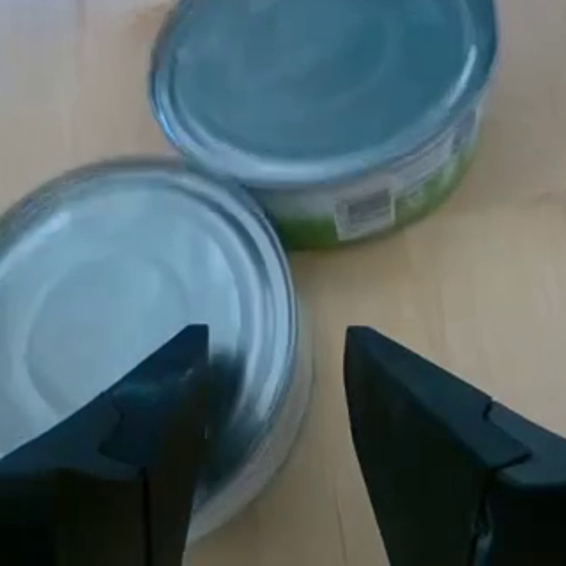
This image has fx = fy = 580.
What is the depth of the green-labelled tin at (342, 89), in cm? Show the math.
Physical size ≈ 7.8 cm
Edge pixels: (151, 89), (485, 89)
Apparent size = 485 − 151 = 334 px
Distance = focal length × physical size / apparent size = 580 × 7.8 / 334 = 13.5 cm
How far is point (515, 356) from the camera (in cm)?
12.5
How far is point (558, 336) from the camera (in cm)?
12.4
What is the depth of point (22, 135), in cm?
20.1
